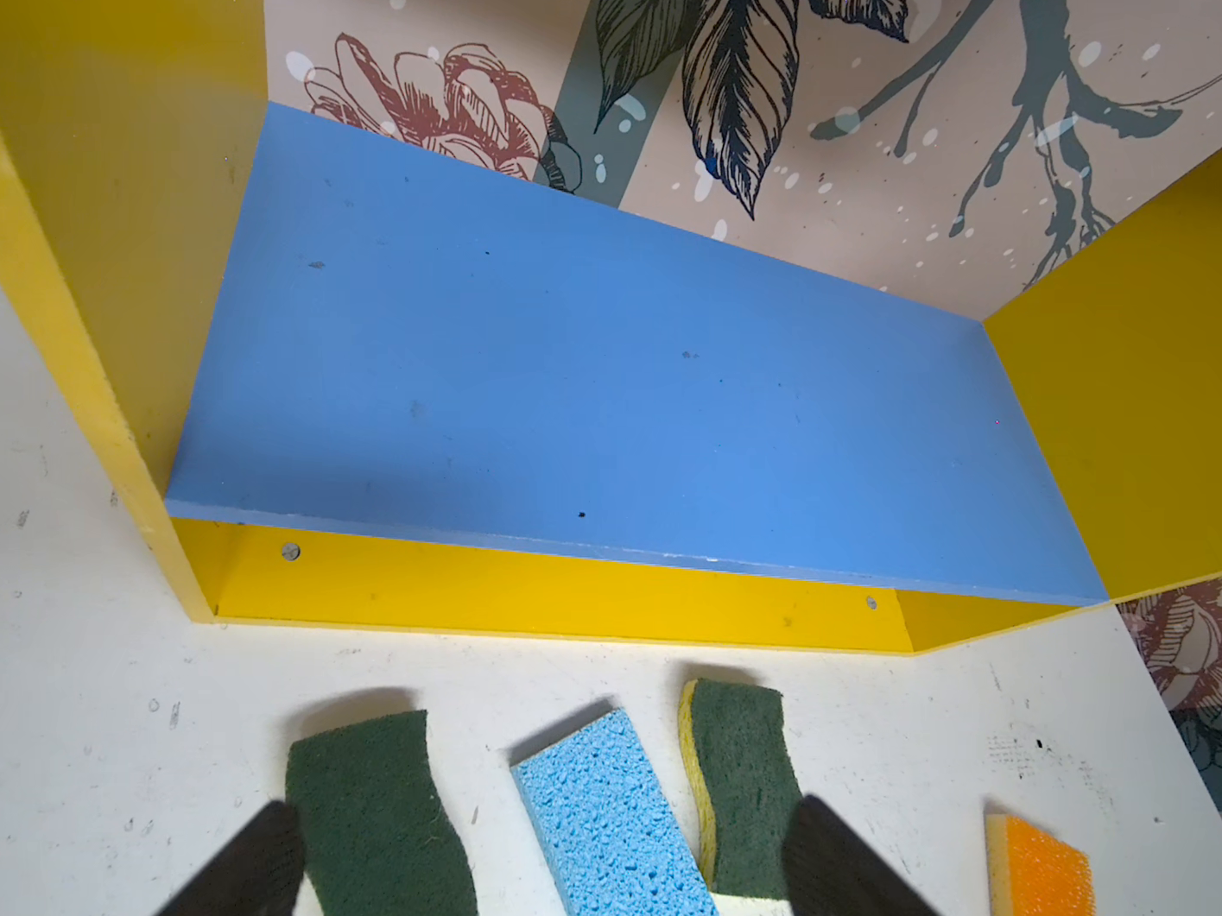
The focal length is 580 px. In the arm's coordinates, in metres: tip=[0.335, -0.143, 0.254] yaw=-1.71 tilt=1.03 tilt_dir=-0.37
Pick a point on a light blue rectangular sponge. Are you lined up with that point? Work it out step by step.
Light blue rectangular sponge: at (643, 915)
Going straight down, the gripper lands at: (376, 837)
Gap right in the image ~ 0.143 m
Gap up in the image ~ -0.033 m
Image right, in the arm's axes = (cos(yaw), sin(yaw)) = (cos(-1.71), sin(-1.71)) = (-0.139, -0.990)
Image up, in the arm's axes = (-sin(yaw), cos(yaw)) = (0.990, -0.139)
Move = gap right * image right + gap up * image up = 0.143 * (-0.139, -0.990) + (-0.033) * (0.990, -0.139) = (-0.053, -0.137) m
Target = tip + move = (0.335, -0.143) + (-0.053, -0.137) = (0.282, -0.280) m
Length of the move = sqrt((-0.053)**2 + (-0.137)**2) = 0.147 m
Lined up (within 0.02 m)? 0.147 >= 0.02, so no
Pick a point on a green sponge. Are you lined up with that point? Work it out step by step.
Green sponge: at (742, 778)
Going straight down, the gripper lands at: (376, 837)
Gap right in the image ~ 0.209 m
Gap up in the image ~ 0.029 m
Image right, in the arm's axes = (cos(yaw), sin(yaw)) = (cos(-1.71), sin(-1.71)) = (-0.139, -0.990)
Image up, in the arm's axes = (-sin(yaw), cos(yaw)) = (0.990, -0.139)
Move = gap right * image right + gap up * image up = 0.209 * (-0.139, -0.990) + 0.029 * (0.990, -0.139) = (0.000, -0.211) m
Target = tip + move = (0.335, -0.143) + (0.000, -0.211) = (0.335, -0.354) m
Length of the move = sqrt(0.000**2 + (-0.211)**2) = 0.211 m
Lined up (within 0.02 m)? 0.211 >= 0.02, so no
